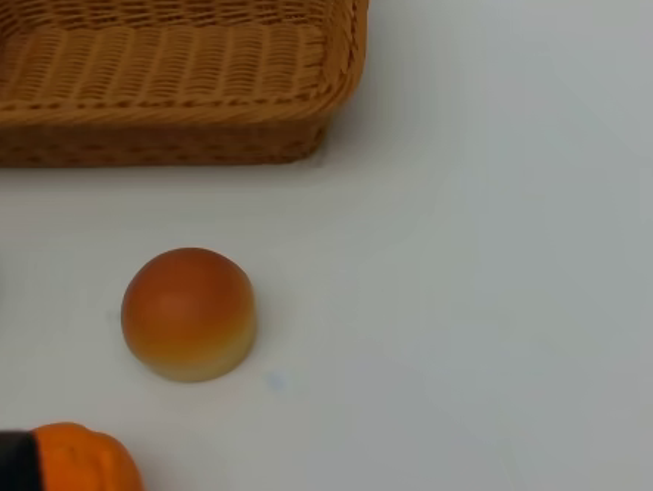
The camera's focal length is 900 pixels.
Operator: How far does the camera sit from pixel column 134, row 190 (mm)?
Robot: roughly 549 millimetres
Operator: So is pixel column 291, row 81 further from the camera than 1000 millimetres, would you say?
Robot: no
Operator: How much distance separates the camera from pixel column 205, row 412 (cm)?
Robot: roughly 43.9 centimetres
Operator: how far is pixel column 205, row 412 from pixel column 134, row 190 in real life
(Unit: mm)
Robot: roughly 168 millimetres
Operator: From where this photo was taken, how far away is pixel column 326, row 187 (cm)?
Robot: roughly 53.4 centimetres
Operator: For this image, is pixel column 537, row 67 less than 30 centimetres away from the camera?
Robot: no
